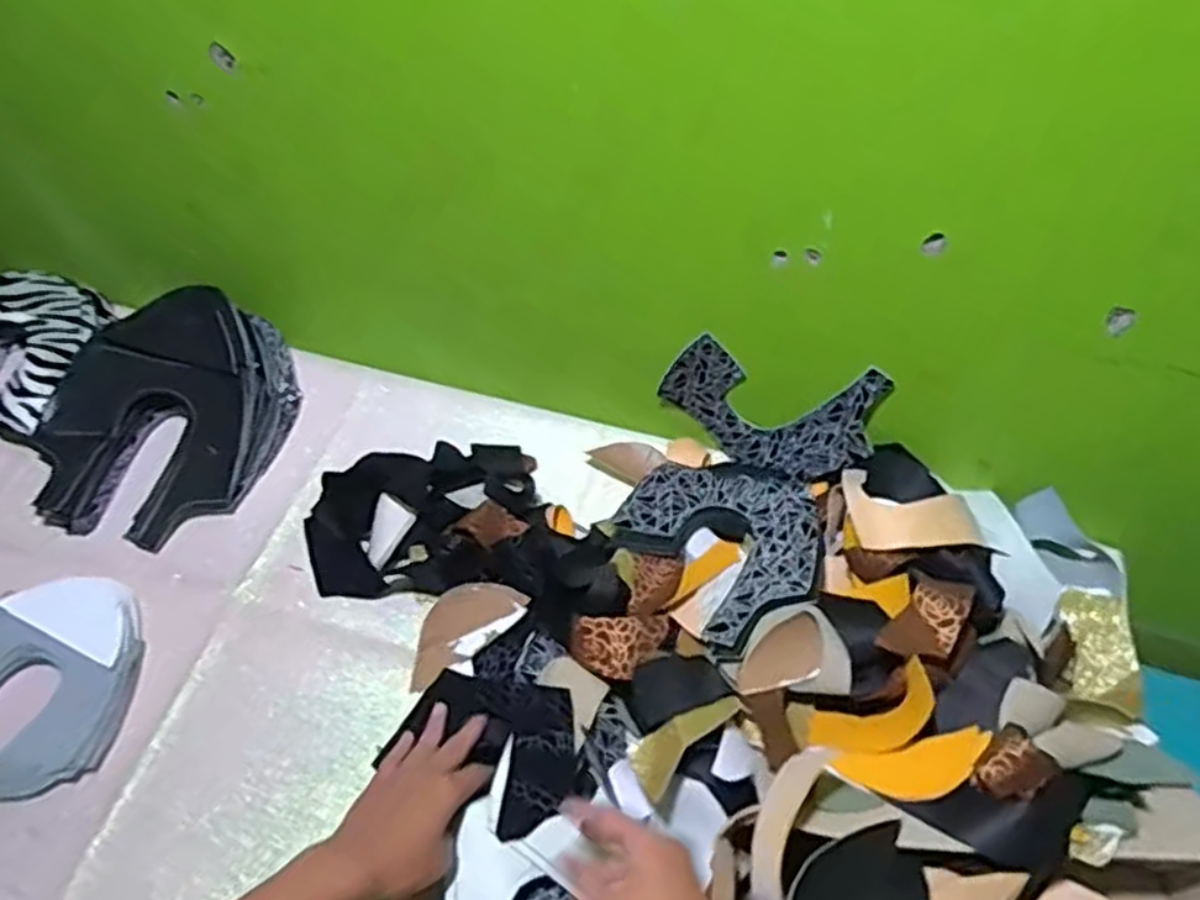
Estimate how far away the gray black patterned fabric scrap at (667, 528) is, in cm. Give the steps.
Edges: (665, 461), (791, 605)
Actual size: about 17.0 cm
Size in the image = sqrt((791 - 665)^2 + (605 - 461)^2) = 191 px
Focal length: about 830 px
Distance from the camera = focal length * actual size / size in the image = 830 * 17.0 / 191 = 73.9 cm
